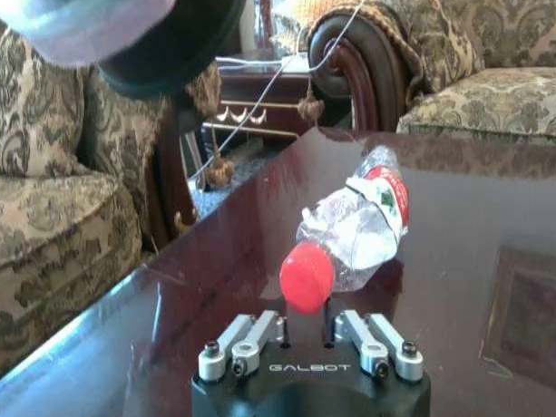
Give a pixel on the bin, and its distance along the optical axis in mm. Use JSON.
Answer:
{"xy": [164, 35], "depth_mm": 269}

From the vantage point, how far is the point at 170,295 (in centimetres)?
24.7

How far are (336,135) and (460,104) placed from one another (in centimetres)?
49.6

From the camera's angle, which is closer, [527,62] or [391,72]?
[391,72]

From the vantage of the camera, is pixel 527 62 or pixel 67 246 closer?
pixel 67 246

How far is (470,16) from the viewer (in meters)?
1.14

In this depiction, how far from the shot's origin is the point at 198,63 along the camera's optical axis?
297 millimetres

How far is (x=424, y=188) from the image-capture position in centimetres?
35.4

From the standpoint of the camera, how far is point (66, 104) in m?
0.69

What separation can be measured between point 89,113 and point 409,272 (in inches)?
31.44

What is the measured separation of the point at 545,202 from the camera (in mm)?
305

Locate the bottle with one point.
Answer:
(355,229)

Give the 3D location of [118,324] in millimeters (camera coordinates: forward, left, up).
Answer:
(226, 122, -66)

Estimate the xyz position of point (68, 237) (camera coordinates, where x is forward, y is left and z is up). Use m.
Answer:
(0.540, 0.380, -0.040)

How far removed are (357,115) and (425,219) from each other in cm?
72.2

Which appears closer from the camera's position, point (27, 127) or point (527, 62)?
point (27, 127)

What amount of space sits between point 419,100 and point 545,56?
573 millimetres

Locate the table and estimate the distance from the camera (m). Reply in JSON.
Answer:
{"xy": [463, 226], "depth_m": 0.284}

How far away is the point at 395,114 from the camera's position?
3.007 feet

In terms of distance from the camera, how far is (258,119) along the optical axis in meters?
1.33
